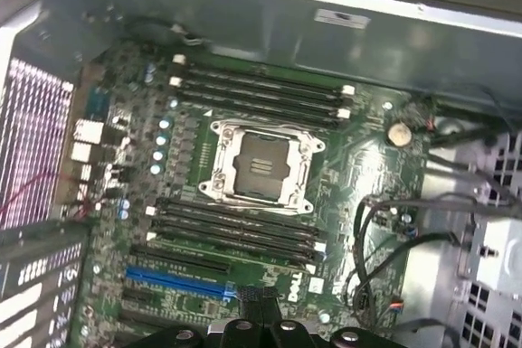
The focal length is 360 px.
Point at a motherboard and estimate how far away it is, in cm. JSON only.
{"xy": [228, 170], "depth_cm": 31.5}
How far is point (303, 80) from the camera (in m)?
0.320
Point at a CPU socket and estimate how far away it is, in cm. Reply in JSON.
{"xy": [262, 161], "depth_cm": 31.7}
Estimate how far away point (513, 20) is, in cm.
16.8
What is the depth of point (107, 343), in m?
0.322
